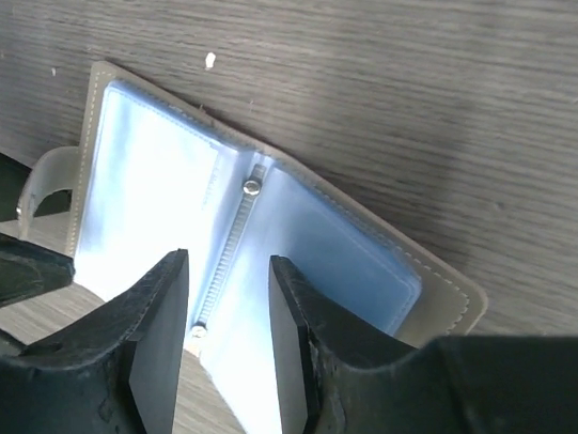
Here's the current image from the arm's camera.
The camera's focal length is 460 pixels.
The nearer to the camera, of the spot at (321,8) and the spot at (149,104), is the spot at (321,8).
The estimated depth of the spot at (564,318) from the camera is 13.9 centimetres.
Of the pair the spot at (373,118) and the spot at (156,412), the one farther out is the spot at (373,118).
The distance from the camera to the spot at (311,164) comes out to 15.4 centimetres.
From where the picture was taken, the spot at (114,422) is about 6.0 centimetres away.
